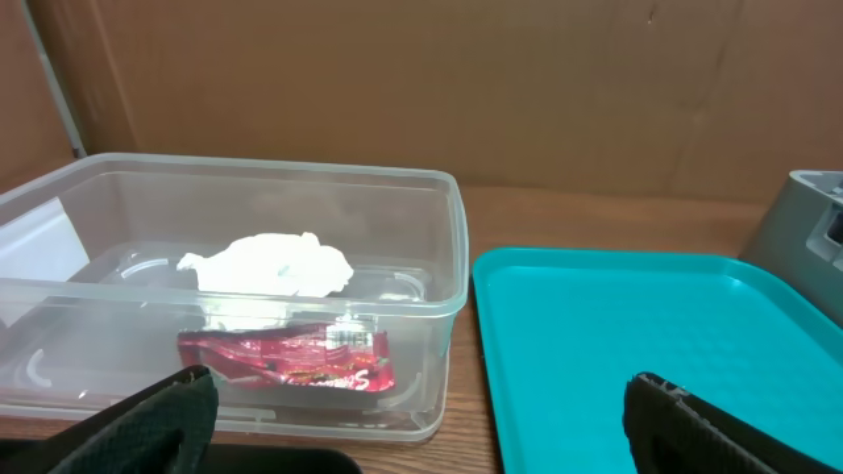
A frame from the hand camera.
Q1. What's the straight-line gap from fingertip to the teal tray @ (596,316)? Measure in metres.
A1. 0.319 m

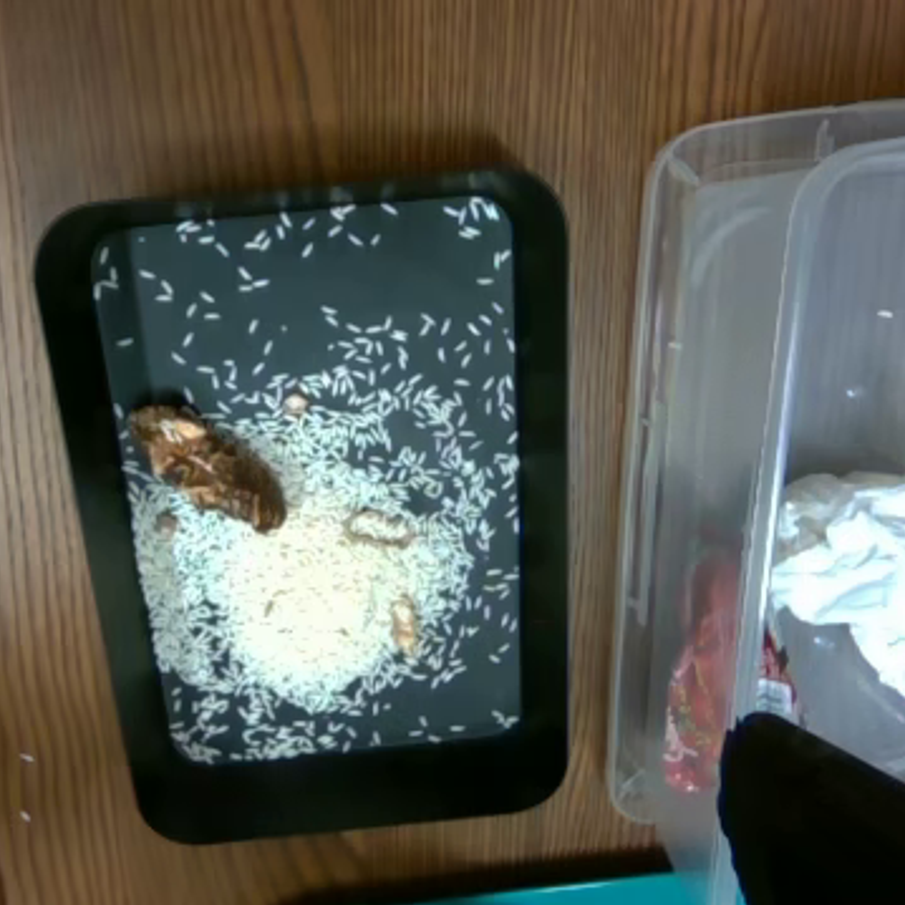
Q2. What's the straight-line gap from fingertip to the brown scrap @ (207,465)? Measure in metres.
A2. 0.239 m

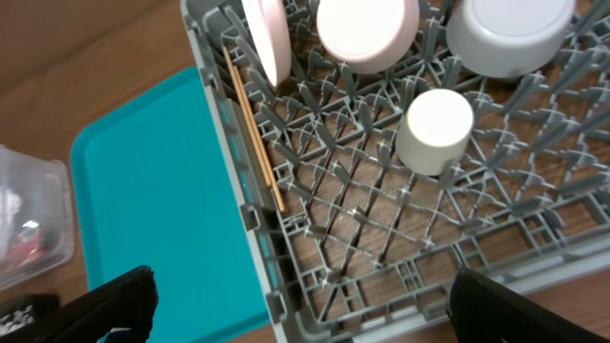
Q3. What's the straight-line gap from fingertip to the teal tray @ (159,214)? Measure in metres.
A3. 0.441 m

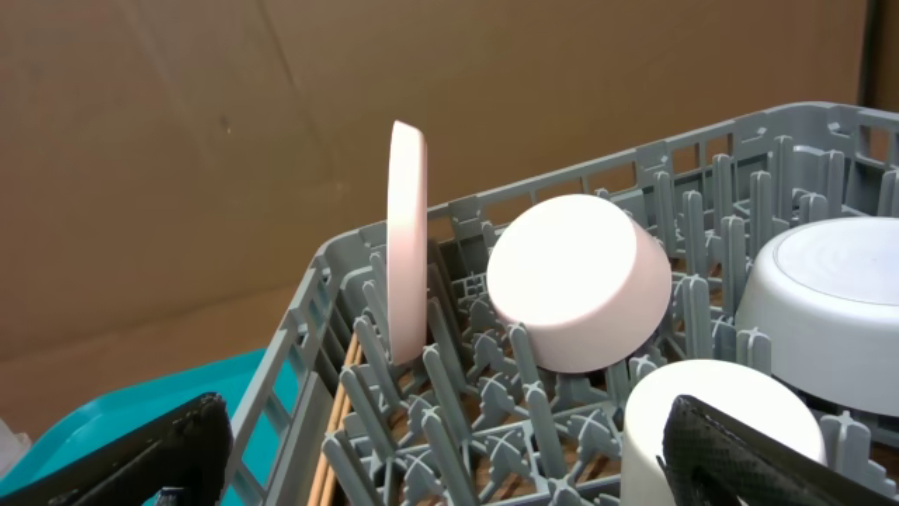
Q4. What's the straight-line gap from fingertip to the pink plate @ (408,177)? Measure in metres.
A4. 0.195 m

